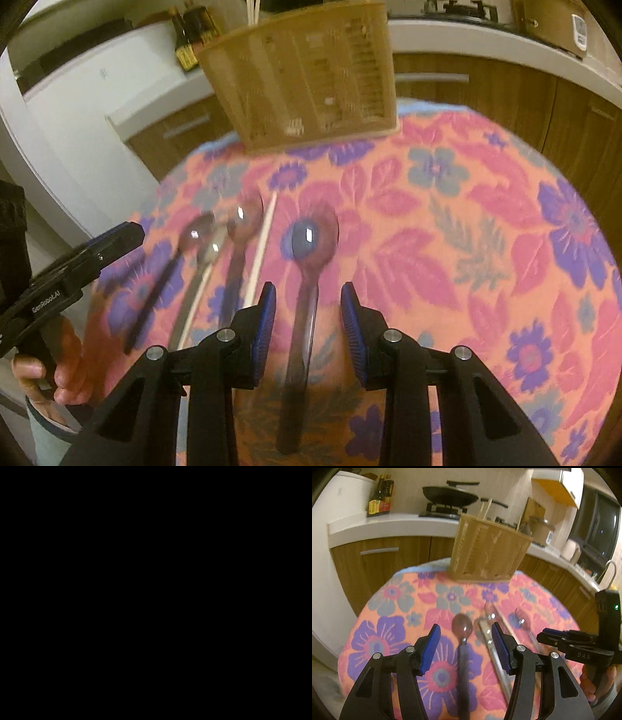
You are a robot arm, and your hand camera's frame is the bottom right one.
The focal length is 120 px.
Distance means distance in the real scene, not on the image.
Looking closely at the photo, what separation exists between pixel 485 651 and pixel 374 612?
0.187 metres

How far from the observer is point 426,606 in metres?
0.196

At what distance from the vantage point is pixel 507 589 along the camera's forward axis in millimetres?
305

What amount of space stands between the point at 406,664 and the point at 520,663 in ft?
0.243

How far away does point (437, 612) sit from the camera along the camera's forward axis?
0.193 m

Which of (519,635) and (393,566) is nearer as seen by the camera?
(519,635)

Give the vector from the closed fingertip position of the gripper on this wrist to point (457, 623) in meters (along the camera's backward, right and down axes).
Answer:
(-0.053, -0.015, 0.008)

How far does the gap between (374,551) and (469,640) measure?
0.379 m

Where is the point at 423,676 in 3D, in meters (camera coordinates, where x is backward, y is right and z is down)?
(-0.114, -0.052, 0.096)

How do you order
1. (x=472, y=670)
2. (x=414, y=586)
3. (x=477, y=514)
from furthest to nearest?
(x=477, y=514) > (x=414, y=586) > (x=472, y=670)

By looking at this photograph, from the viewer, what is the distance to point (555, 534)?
39.30 inches

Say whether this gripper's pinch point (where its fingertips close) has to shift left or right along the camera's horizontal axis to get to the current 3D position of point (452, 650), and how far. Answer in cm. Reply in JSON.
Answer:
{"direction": "left", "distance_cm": 2.0}

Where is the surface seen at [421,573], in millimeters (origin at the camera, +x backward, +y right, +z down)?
(-257, -104, -53)

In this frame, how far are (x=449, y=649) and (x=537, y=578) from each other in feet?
2.492

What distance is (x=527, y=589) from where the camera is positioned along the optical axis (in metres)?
0.343

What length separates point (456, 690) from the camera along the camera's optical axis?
0.365 feet

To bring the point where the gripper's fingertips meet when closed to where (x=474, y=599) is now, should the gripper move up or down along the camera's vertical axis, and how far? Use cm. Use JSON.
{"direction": "up", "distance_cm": 2.9}

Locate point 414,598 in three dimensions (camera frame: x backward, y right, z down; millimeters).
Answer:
(-198, -94, 4)

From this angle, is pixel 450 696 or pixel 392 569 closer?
pixel 450 696

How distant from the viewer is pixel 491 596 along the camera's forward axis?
26.2 centimetres

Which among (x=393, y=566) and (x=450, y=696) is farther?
(x=393, y=566)

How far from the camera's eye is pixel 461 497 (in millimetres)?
411

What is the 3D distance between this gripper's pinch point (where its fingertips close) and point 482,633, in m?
0.064

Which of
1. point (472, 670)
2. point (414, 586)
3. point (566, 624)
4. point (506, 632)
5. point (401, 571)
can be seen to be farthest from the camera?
point (566, 624)

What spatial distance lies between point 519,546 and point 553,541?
1.337 meters

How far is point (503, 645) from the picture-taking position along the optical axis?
0.280 feet
